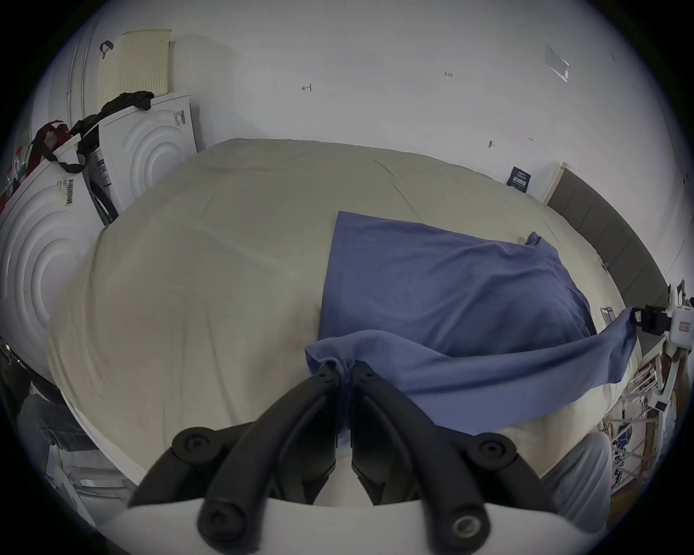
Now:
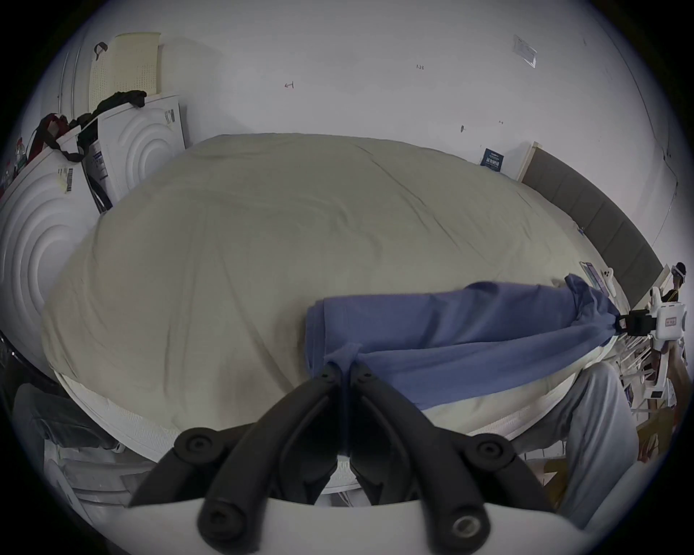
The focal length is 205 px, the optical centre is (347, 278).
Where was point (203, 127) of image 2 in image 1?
[217, 128]
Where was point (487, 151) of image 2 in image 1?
[514, 169]
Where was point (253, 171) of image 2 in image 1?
[256, 197]
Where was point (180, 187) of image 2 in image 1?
[179, 211]
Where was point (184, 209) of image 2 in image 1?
[178, 246]
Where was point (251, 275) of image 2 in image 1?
[241, 359]
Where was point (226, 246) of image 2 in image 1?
[216, 313]
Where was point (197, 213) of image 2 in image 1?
[190, 254]
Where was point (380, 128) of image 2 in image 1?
[404, 140]
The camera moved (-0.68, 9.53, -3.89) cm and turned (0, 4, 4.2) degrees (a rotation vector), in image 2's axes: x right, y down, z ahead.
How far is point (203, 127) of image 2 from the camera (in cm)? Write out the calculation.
Match in image 1: (217, 128)
Lens distortion: too large to triangulate
Depth by eye ≈ 75.1 cm
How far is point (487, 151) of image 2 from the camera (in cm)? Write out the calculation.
Match in image 1: (514, 169)
Lens distortion: too large to triangulate
Depth by eye ≈ 93.9 cm
